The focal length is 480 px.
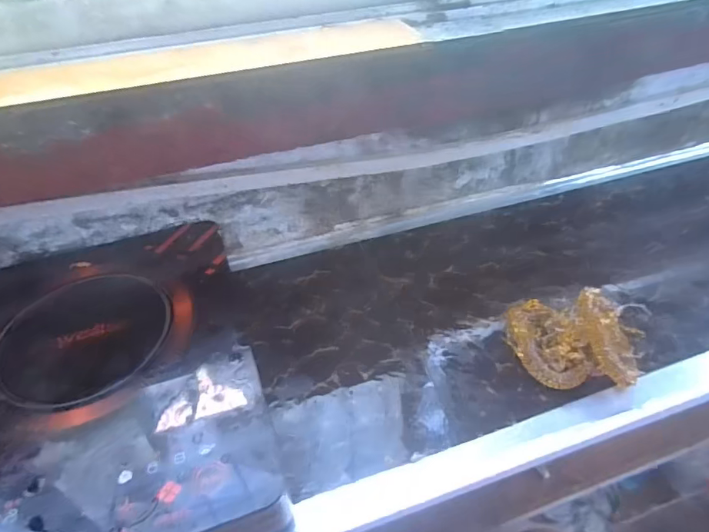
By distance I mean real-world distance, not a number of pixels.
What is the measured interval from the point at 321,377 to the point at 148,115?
0.34 metres

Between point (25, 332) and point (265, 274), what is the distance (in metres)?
0.29

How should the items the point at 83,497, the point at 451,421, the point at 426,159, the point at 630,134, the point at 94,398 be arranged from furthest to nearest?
the point at 630,134 > the point at 426,159 > the point at 451,421 > the point at 94,398 > the point at 83,497

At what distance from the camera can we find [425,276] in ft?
2.20

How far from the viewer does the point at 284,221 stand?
0.70m

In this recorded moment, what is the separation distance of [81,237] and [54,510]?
346 mm

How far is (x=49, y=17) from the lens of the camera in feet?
1.66

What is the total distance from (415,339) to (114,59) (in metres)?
0.46

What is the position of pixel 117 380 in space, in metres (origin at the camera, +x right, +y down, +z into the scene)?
(-0.228, 0.110, 0.465)

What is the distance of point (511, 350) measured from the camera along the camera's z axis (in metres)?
0.56

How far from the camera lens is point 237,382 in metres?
0.46

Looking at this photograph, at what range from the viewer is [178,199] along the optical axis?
615 mm

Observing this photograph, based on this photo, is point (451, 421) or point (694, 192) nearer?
point (451, 421)

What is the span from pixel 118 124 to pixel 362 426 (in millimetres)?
405

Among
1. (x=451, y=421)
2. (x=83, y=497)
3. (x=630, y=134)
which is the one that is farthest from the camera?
(x=630, y=134)

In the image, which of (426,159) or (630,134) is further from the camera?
(630,134)

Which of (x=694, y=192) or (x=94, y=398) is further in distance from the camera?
(x=694, y=192)

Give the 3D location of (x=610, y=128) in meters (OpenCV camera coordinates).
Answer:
(0.430, -0.230, 0.811)

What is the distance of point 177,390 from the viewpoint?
0.45m

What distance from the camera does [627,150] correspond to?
844 millimetres

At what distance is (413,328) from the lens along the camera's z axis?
0.60 metres

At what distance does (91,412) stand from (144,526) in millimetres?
125

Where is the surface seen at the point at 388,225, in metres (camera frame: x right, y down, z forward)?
(0.054, -0.063, 0.760)
